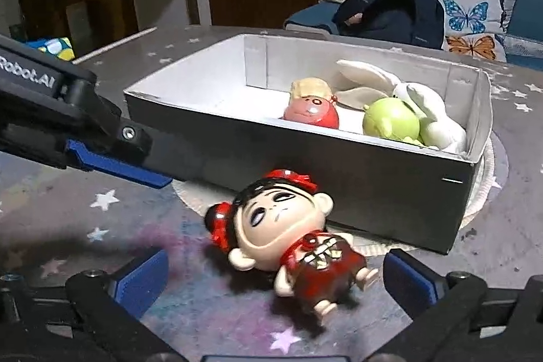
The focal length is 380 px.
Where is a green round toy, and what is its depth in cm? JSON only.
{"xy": [390, 119], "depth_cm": 29.3}
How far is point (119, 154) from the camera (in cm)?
15.5
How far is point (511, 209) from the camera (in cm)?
25.6
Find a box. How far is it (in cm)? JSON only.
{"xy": [225, 96], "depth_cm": 44.4}
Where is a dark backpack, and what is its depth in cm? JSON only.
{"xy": [401, 13], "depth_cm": 127.5}
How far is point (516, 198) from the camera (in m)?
0.27
